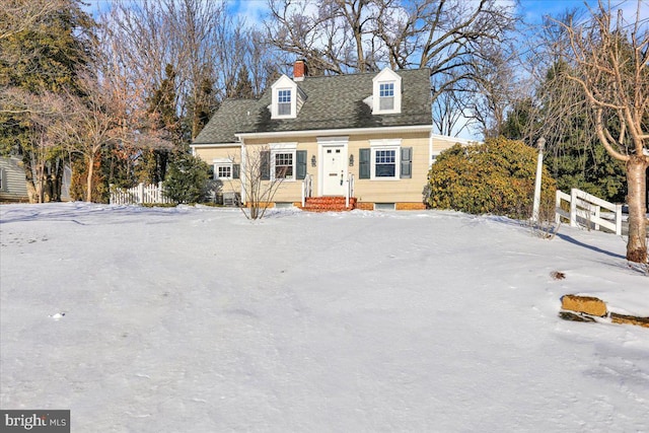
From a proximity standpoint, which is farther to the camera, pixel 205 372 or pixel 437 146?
pixel 437 146

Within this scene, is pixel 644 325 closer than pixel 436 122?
Yes

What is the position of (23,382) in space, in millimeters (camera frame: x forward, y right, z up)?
(3016, -2398, -1326)

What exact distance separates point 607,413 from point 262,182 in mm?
14749

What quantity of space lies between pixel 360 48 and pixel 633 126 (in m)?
22.3

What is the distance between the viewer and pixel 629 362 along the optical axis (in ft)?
10.9

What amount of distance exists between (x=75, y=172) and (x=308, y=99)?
39.3 feet

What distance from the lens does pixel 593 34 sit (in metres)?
6.36

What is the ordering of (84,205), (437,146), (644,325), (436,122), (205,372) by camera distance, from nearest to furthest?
1. (205,372)
2. (644,325)
3. (84,205)
4. (437,146)
5. (436,122)

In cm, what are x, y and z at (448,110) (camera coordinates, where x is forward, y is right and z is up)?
(3697, 1214, 1041)

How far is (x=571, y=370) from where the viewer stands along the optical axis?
3199 millimetres

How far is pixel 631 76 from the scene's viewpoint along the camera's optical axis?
20.4ft

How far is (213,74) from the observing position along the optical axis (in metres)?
28.2

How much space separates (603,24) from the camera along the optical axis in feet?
19.6

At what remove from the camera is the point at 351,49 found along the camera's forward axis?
27234 mm

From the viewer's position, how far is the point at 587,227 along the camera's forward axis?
10.3m

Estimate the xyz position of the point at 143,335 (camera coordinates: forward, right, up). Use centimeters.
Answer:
(382, -183, -120)

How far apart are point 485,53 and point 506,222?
56.2 ft

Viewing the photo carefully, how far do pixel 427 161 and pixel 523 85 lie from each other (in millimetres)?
7948

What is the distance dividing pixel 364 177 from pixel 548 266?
10.0 m

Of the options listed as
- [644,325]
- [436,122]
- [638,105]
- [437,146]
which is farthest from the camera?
[436,122]

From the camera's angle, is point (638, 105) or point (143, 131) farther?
point (143, 131)

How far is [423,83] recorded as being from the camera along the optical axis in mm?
16812
